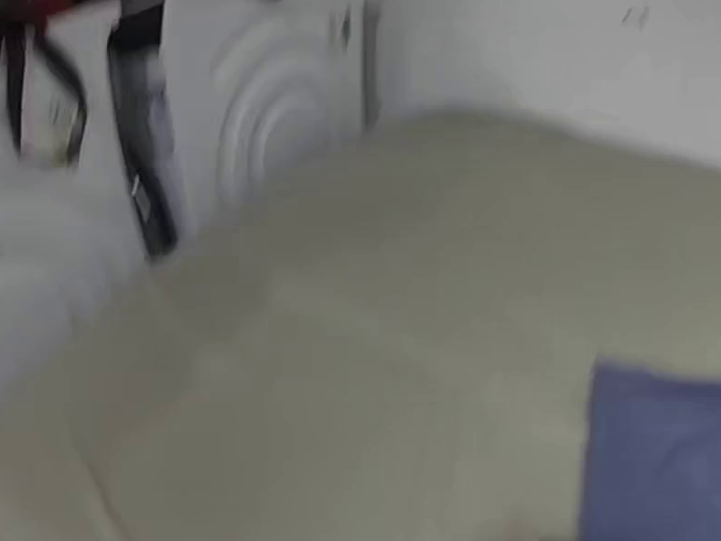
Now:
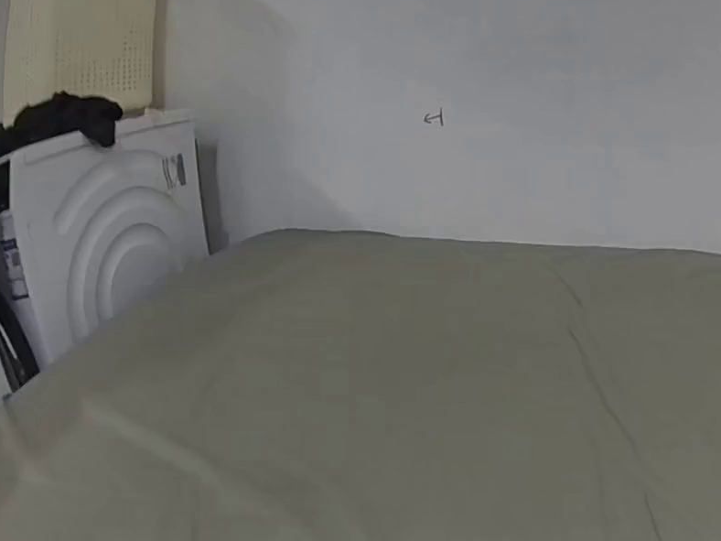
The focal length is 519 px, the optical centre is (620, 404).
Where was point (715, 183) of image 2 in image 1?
out of view
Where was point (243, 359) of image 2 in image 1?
[471, 254]
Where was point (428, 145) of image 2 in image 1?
[623, 47]
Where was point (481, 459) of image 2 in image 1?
out of view
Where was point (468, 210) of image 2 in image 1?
[654, 119]
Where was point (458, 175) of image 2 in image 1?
[650, 83]
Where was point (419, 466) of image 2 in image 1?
[715, 408]
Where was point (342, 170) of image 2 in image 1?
[523, 57]
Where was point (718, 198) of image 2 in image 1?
out of view
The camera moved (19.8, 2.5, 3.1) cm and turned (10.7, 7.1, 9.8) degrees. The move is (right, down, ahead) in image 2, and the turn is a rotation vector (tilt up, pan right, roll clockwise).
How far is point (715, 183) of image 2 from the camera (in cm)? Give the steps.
Same point in image 1: out of view, so can't triangulate
Estimated depth ≈ 109.7 cm
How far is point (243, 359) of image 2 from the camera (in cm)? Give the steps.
Same point in image 1: (471, 254)
Lens distortion: too large to triangulate
Estimated depth ≈ 51.7 cm
